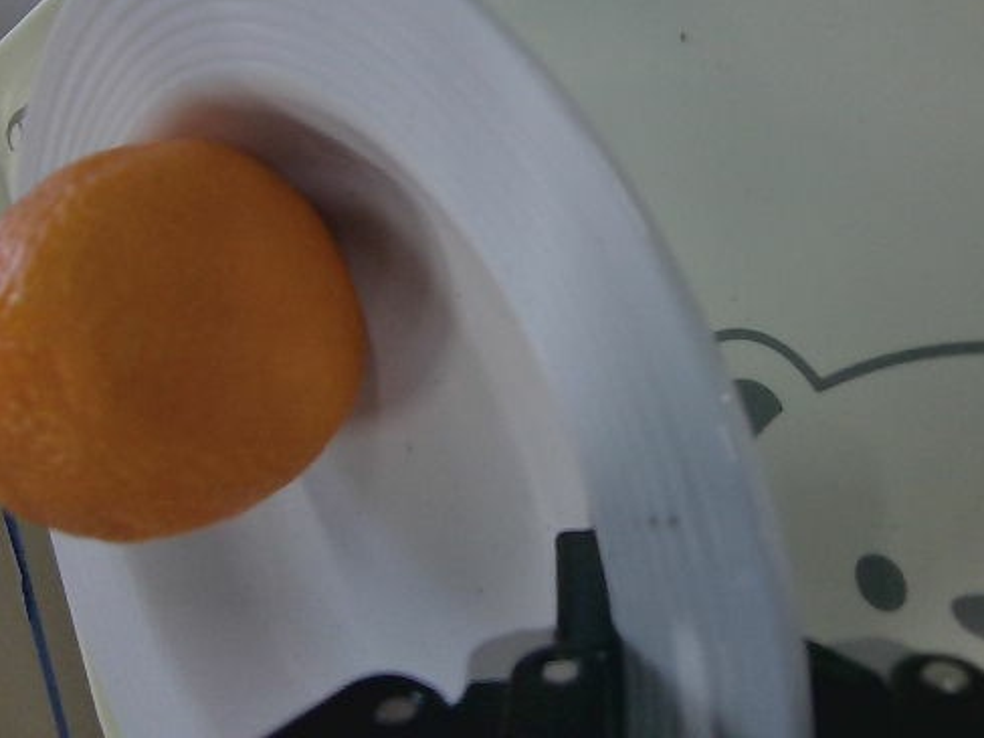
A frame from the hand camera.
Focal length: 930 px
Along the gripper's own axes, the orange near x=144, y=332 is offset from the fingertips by 8.1 centimeters to the left, 4.6 centimeters up and 0.2 centimeters forward.
